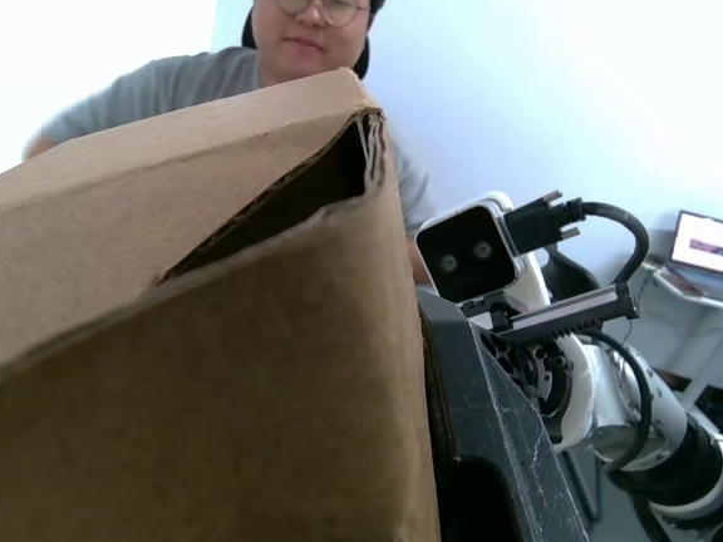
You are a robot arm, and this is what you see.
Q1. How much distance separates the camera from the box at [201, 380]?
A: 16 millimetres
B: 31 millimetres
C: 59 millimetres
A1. C

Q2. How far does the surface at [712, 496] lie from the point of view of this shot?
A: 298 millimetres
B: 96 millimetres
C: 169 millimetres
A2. A

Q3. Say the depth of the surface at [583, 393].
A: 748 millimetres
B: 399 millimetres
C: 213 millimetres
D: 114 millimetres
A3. C

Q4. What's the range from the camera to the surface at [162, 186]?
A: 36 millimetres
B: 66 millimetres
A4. B

